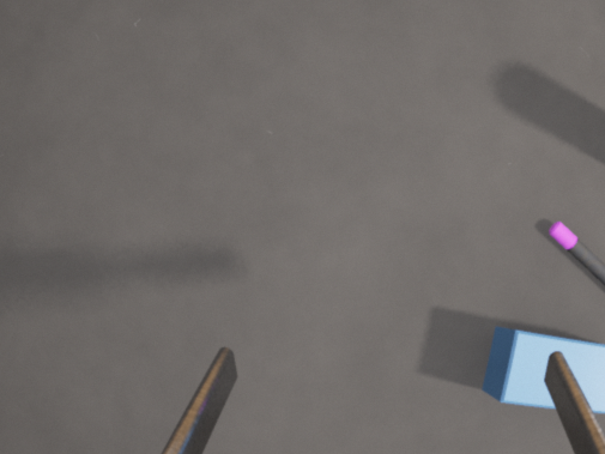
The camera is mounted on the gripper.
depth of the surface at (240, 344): 218mm
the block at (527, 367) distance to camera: 177mm
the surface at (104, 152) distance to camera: 238mm
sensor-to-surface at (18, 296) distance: 232mm
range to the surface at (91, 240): 232mm
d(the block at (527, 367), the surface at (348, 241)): 99mm
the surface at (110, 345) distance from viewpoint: 223mm
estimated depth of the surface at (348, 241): 221mm
